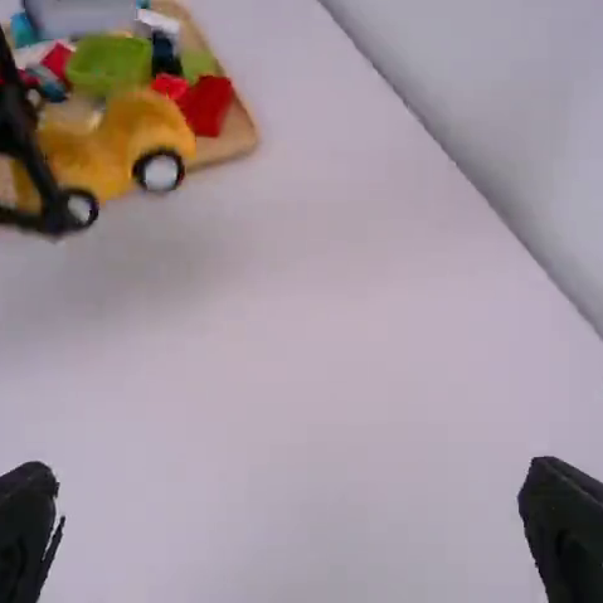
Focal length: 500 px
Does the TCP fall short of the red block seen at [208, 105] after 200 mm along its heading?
yes
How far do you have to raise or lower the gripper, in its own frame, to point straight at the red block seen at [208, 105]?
up by 41 mm
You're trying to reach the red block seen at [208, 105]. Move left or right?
left
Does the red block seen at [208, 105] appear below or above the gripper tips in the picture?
above
